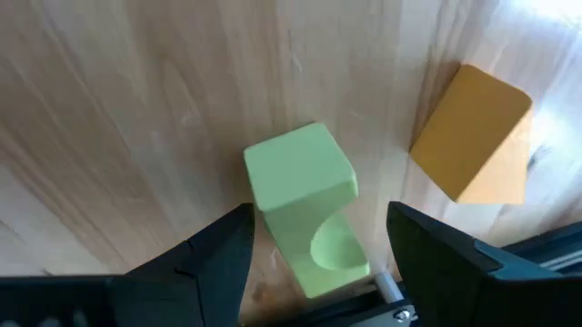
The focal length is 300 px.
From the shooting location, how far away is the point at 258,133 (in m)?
0.095

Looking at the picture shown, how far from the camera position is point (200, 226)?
11.3 centimetres

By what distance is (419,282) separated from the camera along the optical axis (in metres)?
0.083

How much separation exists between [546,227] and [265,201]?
0.224 metres

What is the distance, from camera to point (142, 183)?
0.310 ft

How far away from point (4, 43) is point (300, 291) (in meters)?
0.156

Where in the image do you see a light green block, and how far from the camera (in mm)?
[302, 185], 82 mm

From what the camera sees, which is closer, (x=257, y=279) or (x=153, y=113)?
(x=153, y=113)

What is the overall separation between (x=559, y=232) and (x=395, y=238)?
0.627ft

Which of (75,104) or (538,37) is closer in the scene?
(75,104)

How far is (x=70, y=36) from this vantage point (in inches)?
2.60

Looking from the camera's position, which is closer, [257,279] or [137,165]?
[137,165]

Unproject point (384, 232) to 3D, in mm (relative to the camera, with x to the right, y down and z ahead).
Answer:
(45, 35, 151)

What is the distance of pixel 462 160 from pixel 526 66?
0.046 m

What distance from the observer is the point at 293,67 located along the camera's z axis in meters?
0.085

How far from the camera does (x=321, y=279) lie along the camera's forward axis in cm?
10.7

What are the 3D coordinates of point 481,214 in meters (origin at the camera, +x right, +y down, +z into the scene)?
(0.106, 0.029, 0.168)

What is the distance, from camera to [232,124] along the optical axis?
9.1 centimetres
